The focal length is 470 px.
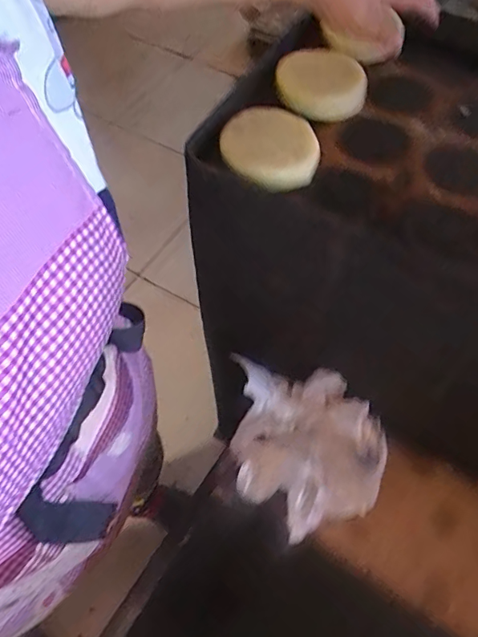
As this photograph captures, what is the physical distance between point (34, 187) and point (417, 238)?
0.316m

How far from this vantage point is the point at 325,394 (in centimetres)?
61.1

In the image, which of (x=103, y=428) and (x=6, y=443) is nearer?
(x=6, y=443)

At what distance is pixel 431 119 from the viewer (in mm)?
509

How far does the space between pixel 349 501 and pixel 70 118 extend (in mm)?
487

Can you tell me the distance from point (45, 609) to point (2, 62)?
554 millimetres

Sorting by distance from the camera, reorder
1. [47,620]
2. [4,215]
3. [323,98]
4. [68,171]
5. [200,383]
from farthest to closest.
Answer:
[200,383], [47,620], [323,98], [68,171], [4,215]

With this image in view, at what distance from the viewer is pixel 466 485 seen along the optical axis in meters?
0.588

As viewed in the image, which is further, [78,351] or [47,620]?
[47,620]

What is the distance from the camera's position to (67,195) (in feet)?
0.812

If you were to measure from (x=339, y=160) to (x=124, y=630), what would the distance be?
54.0cm

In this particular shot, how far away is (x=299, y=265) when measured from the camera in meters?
0.481

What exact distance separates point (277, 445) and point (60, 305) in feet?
1.361

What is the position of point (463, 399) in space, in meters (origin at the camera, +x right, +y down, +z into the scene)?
(0.264, 0.095, 0.548)

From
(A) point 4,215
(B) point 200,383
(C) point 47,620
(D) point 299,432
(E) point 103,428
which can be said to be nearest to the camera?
(A) point 4,215

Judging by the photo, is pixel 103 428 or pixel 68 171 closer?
pixel 68 171

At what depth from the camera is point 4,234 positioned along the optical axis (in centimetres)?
21.9

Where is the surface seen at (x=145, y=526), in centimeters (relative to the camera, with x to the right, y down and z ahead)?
(-22.3, 49.7, 111.4)

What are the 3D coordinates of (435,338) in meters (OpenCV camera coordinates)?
(0.208, 0.021, 0.495)

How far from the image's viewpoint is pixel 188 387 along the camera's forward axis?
137.4 cm

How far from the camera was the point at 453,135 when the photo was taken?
0.489 metres

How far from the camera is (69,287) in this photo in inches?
9.82

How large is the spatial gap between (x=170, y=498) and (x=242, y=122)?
917mm
